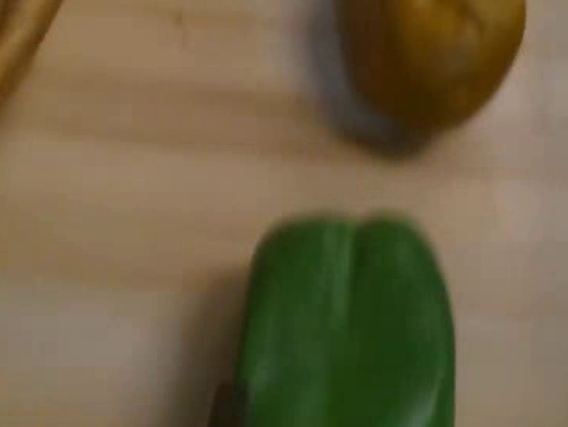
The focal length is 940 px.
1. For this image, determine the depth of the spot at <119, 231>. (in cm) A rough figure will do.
about 33 centimeters
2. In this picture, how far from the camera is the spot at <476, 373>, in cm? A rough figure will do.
about 33 centimeters
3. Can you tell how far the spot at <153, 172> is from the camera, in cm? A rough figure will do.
about 34 centimeters
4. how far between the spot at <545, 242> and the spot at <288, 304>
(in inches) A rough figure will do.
about 5 inches
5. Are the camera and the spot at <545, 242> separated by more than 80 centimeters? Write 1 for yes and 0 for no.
0
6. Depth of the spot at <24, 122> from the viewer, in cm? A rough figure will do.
about 34 centimeters
